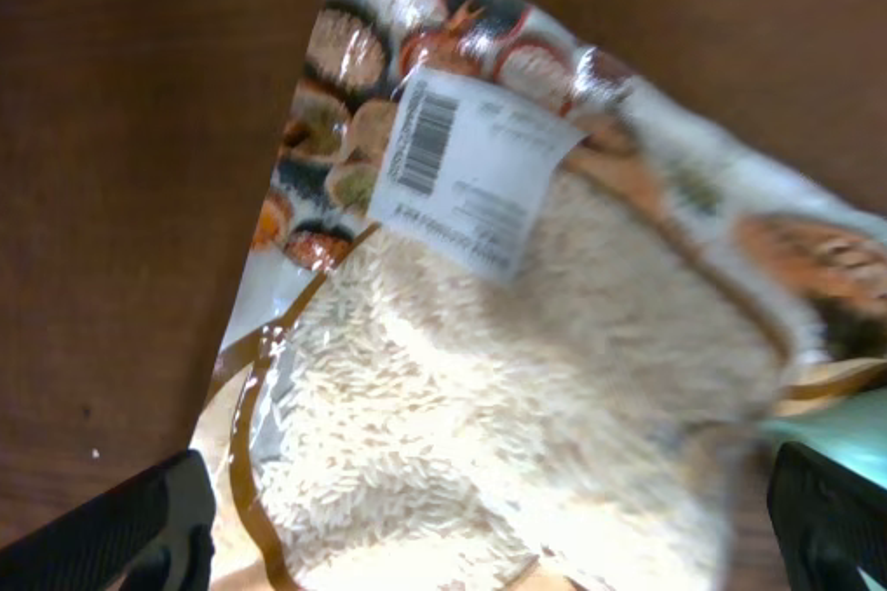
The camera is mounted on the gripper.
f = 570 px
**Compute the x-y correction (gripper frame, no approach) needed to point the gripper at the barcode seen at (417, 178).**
Left: 1.7 centimetres / up: 3.6 centimetres.

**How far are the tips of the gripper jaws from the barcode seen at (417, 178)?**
6.8 centimetres.

